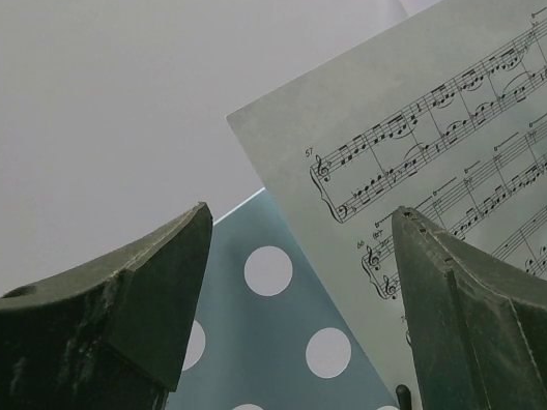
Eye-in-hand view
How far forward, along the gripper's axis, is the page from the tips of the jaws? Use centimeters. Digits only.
7.3

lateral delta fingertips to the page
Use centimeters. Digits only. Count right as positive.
+9.2

